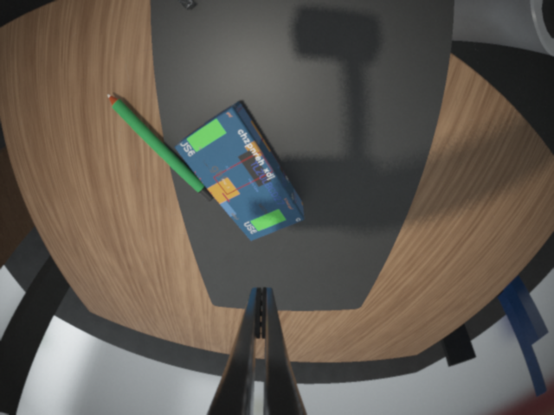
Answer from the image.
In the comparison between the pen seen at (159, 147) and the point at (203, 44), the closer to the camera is the point at (203, 44).
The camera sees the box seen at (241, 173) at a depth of 178 mm.
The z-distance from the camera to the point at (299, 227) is 246 mm.
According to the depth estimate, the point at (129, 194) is 230 mm from the camera.
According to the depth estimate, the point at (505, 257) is 292 mm from the camera.
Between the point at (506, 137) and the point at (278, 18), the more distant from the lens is the point at (506, 137).
